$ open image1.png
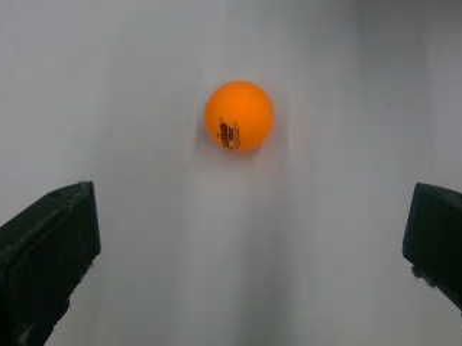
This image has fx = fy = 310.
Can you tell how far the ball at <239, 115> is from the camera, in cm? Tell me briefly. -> The z-distance from the camera to the ball at <239, 115> is 16.5 cm.
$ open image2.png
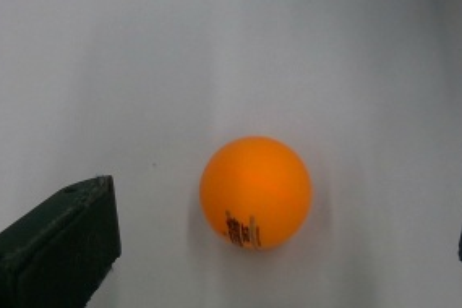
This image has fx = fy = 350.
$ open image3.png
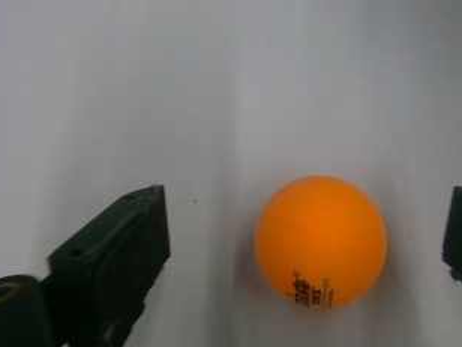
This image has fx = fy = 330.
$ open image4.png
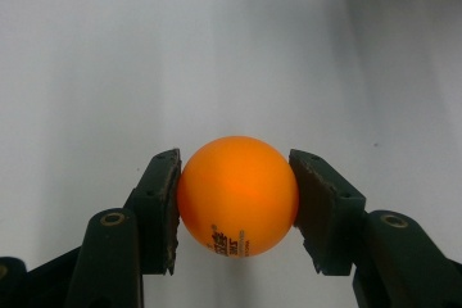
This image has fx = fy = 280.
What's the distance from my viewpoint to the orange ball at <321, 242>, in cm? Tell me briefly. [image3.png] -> The distance between the lens and the orange ball at <321, 242> is 8.7 cm.
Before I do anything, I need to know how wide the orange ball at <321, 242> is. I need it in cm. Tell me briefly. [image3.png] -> The real width of the orange ball at <321, 242> is roughly 3.9 cm.
